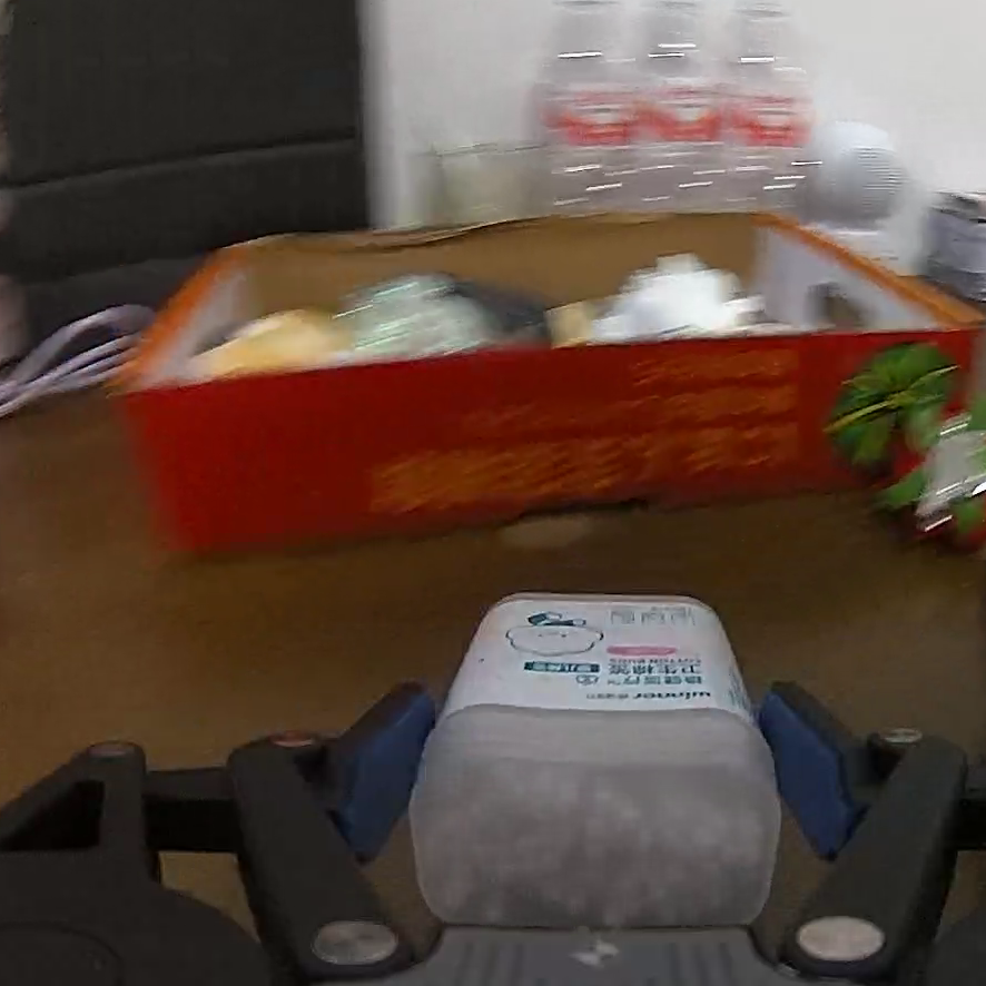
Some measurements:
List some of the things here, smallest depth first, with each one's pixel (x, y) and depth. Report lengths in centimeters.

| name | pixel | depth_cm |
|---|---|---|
| red cardboard box | [343, 451] | 27.3 |
| white round device | [857, 178] | 55.1 |

